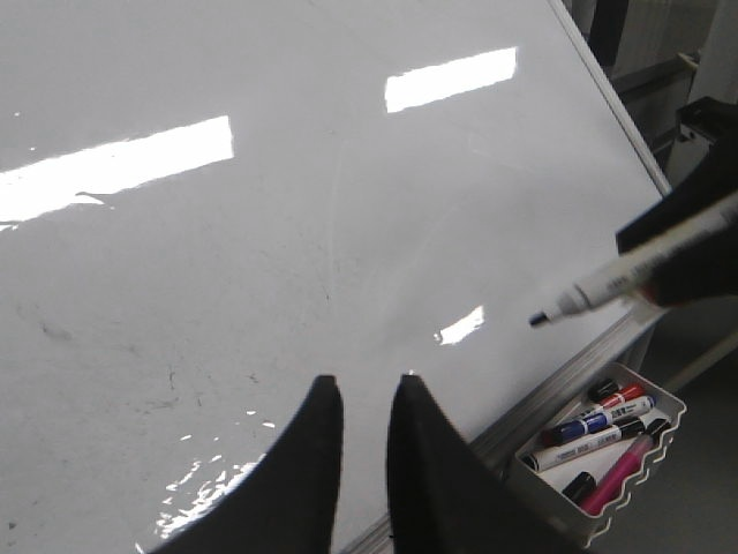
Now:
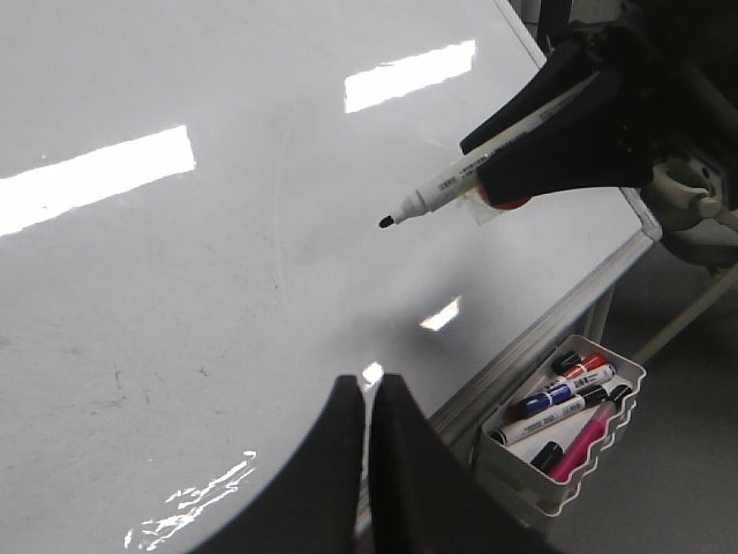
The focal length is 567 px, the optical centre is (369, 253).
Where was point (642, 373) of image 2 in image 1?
[683, 408]
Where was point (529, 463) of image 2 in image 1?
[561, 492]
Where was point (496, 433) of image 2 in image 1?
[528, 457]
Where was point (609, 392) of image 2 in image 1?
[646, 426]
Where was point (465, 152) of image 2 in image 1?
moved
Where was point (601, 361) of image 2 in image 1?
[639, 392]
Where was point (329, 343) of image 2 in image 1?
[376, 358]
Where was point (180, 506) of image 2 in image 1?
hidden
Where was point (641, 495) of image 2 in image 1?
[664, 528]
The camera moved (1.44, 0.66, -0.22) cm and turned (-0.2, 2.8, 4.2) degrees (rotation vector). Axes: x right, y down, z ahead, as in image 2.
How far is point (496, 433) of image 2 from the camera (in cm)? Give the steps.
Same point in image 1: (528, 457)
Lens distortion: small
With the camera's turn undone = (528, 457) rotated by (0.2, -2.8, -4.2) degrees = (512, 441)
Disparity in x = 512 - 496 = 16 px
Pixels from centre = 512 - 369 = 143 px
Depth = (focal length * move right - pixels from centre * move ahead) / disparity = (567 * 1.44 - 143 * (-0.22)) / 16 = (816.48 - (-31.46)) / 16 = 847.94 / 16 = 53.0 cm
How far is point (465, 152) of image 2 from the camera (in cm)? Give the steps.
Same point in image 1: it moved, so can't triangulate
Depth by eye ≈ 28.4 cm
